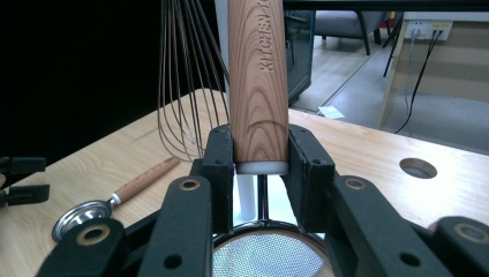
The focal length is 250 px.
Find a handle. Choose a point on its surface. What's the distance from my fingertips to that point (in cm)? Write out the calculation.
Where the fingertips would meet: at (263, 153), depth ≈ 11.2 cm
Handle: at (257, 87), depth ≈ 9.5 cm
Ahead = object depth - fingertip depth = 9.5 - 11.2 = -1.7 cm
Right of the fingertips ≈ -0.4 cm
Down from the fingertips ≈ -2.6 cm
Distance = √(ahead² + right² + down²) = √((-1.7)² + (-0.4)² + (-2.6)²) = 3.1 cm
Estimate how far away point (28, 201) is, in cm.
30.5
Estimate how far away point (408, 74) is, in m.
1.34
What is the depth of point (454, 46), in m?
1.17
